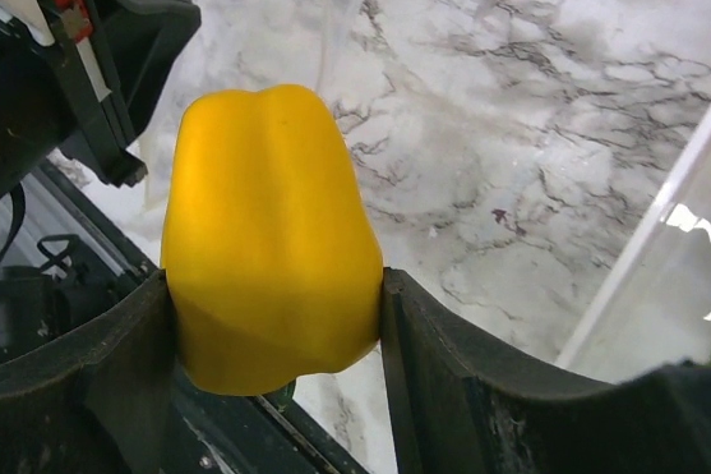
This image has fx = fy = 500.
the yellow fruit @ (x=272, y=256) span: 78 millimetres.
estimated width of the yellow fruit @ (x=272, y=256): 54 millimetres.
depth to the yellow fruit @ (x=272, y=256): 126 millimetres.
